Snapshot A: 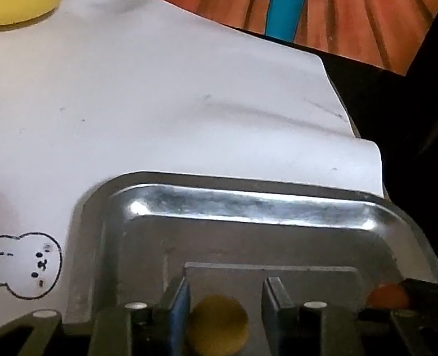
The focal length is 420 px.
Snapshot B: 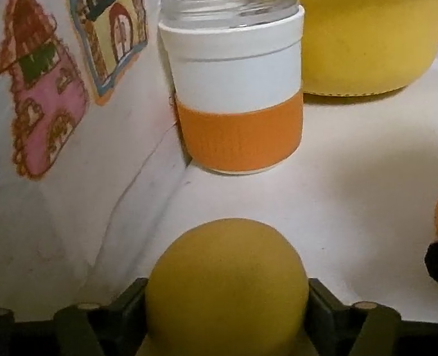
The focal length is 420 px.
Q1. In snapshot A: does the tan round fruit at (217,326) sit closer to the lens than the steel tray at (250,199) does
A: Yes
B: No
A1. A: Yes

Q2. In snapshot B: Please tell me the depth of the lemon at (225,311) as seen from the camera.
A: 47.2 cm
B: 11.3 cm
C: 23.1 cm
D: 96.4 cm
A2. B: 11.3 cm

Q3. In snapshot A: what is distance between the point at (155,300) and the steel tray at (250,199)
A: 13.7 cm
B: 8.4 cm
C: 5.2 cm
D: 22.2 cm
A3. B: 8.4 cm

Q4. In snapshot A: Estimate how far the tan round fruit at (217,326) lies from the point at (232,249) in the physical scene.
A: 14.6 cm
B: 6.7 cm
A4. B: 6.7 cm

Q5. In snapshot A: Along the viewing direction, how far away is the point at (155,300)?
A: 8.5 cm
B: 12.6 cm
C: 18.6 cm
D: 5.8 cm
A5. C: 18.6 cm

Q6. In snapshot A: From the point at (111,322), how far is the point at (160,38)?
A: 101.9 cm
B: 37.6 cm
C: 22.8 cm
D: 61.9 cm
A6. B: 37.6 cm

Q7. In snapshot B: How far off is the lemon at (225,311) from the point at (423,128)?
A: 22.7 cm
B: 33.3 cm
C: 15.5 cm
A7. A: 22.7 cm

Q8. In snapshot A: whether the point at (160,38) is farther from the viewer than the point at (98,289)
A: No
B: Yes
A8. B: Yes

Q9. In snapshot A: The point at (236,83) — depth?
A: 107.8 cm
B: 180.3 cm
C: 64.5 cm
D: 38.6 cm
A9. D: 38.6 cm

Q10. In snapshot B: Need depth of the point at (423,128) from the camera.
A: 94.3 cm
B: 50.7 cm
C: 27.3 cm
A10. C: 27.3 cm

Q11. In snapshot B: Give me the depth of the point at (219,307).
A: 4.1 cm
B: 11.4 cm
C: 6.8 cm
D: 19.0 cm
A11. B: 11.4 cm

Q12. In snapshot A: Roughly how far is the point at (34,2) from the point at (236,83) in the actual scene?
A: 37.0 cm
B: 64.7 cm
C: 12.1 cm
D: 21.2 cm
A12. D: 21.2 cm

